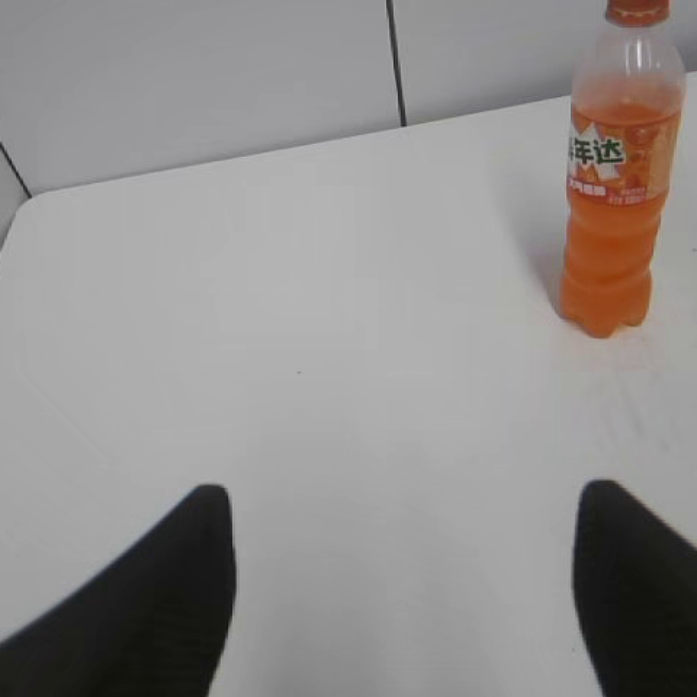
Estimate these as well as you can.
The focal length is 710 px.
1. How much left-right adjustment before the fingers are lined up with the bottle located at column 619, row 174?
It's 12.5 centimeters right.
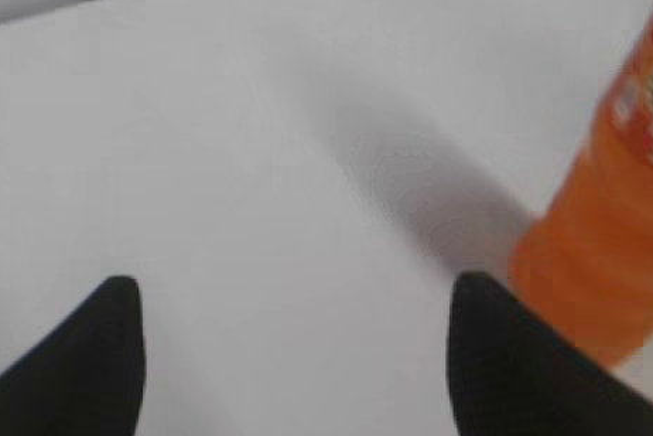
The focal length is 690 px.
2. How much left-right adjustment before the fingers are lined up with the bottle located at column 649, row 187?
It's 11.4 centimeters right.
